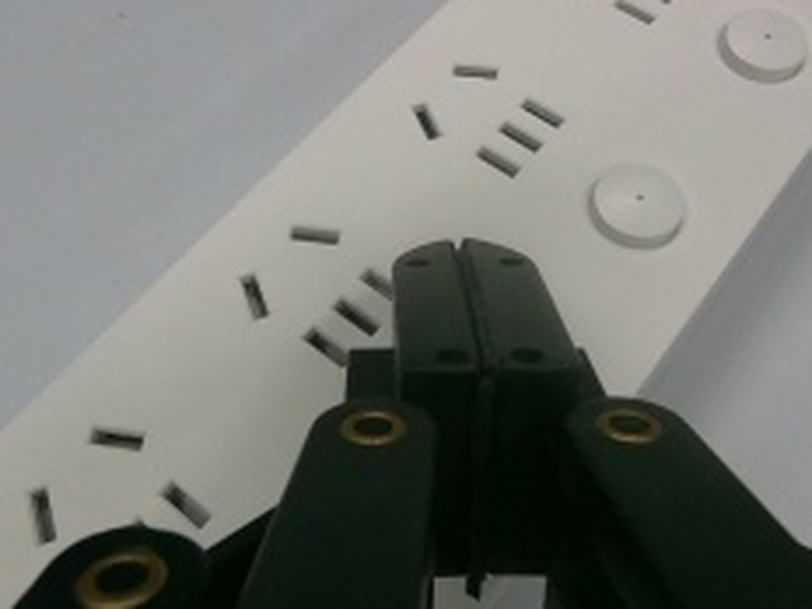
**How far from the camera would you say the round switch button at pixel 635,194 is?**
0.123 m

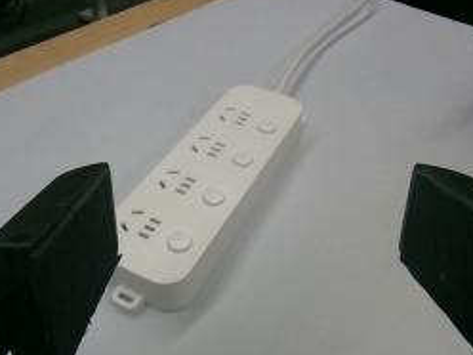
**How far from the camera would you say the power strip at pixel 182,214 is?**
0.269 m

